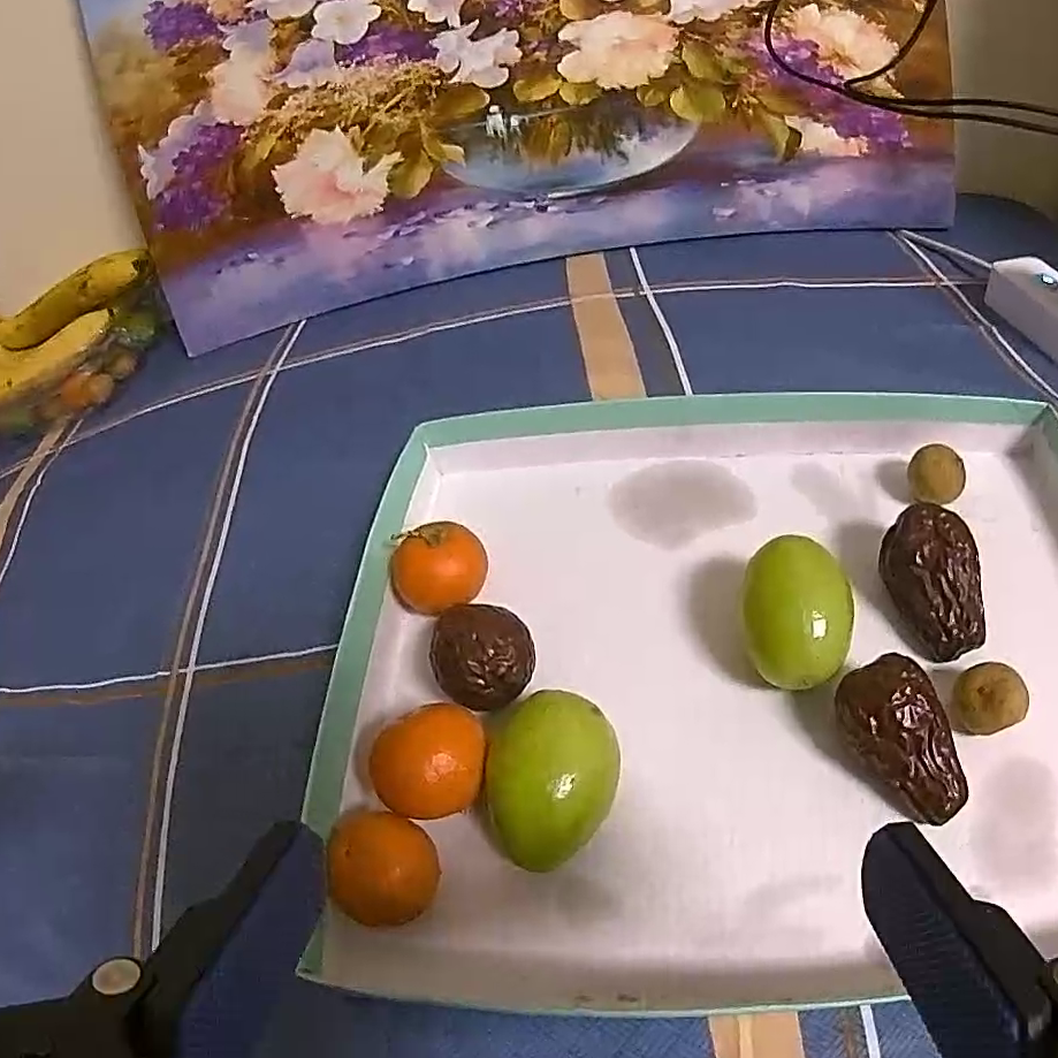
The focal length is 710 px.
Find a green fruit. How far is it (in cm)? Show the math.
Location: (550, 770)
Edge pixels: (552, 691), (552, 869)
Size in the image = 869 − 691 = 178 px
Physical size ≈ 5.2 cm
Distance = focal length × physical size / size in the image = 710 × 5.2 / 178 = 20.7 cm
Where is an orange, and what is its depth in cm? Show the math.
Location: (429, 755)
Edge pixels: (412, 711), (446, 814)
Size in the image = √((446 − 412)² + (814 − 711)²) = 108 px
Physical size ≈ 3.3 cm
Distance = focal length × physical size / size in the image = 710 × 3.3 / 108 = 21.7 cm
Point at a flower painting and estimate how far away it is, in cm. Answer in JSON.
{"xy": [372, 69], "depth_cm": 32.7}
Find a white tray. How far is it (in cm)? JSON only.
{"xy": [717, 890], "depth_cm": 19.9}
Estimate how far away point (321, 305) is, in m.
0.436
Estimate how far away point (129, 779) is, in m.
0.247
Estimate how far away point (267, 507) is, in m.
0.324
